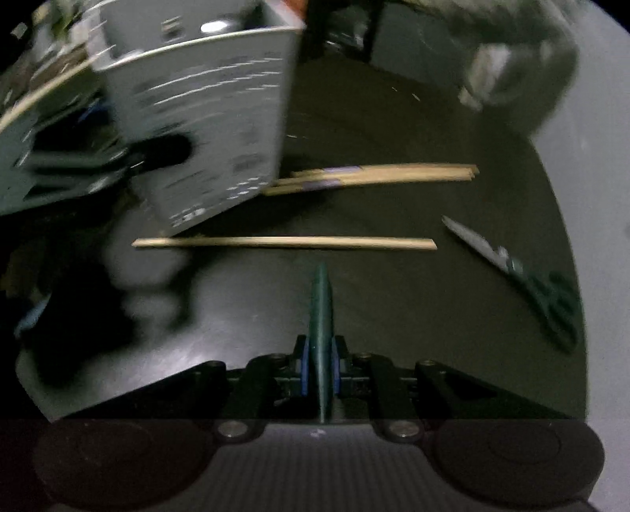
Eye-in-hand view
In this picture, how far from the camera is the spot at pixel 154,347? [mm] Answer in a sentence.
From the lens, the spot at pixel 154,347 is about 161 millimeters away.

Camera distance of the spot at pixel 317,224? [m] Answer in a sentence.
In camera coordinates, the spot at pixel 317,224 has a depth of 0.232 meters.

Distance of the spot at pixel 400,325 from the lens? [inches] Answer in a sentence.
In this image, the depth of the spot at pixel 400,325 is roughly 7.8 inches.

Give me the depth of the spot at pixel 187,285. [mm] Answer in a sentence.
The range from the camera to the spot at pixel 187,285 is 187 millimeters.

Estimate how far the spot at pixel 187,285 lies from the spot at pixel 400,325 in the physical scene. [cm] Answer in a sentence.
A straight line from the spot at pixel 400,325 to the spot at pixel 187,285 would be 15.0 centimeters long.

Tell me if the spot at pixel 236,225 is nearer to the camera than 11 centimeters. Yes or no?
no

